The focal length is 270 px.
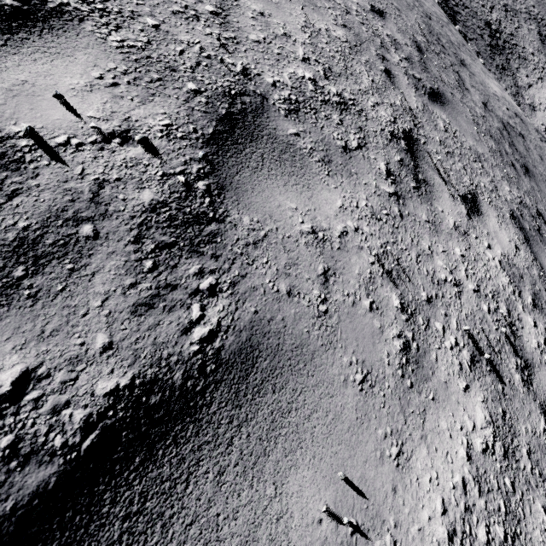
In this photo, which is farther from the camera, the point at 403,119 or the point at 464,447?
the point at 403,119

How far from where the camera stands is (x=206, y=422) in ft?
3.22

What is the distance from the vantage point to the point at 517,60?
42.4m

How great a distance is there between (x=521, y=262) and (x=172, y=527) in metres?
3.99

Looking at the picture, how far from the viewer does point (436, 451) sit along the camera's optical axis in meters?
1.45

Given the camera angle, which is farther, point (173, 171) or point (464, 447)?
point (464, 447)

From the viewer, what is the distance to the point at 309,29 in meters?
2.86

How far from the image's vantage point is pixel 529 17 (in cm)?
5234

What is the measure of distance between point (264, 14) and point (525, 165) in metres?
7.63

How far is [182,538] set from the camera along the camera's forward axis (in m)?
0.83

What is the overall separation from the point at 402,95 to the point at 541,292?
2872 mm

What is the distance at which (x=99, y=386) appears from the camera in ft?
2.89

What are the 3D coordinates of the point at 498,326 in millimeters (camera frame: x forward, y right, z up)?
(2281, 1886, -446)

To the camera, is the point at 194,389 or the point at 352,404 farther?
the point at 352,404

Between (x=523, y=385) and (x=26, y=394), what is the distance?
2.95 meters

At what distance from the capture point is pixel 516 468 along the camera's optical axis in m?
1.65

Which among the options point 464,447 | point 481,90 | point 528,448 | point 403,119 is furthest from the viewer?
point 481,90

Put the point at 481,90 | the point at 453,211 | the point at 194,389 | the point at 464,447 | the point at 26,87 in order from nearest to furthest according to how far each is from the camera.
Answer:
the point at 194,389 → the point at 26,87 → the point at 464,447 → the point at 453,211 → the point at 481,90

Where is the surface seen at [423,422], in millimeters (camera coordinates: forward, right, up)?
(1491, 822, -818)

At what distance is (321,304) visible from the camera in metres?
1.46

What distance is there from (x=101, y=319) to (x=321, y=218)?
1.30 m

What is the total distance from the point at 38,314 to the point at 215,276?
2.01 feet

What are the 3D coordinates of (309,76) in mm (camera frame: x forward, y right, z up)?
(2420, 321, 1743)
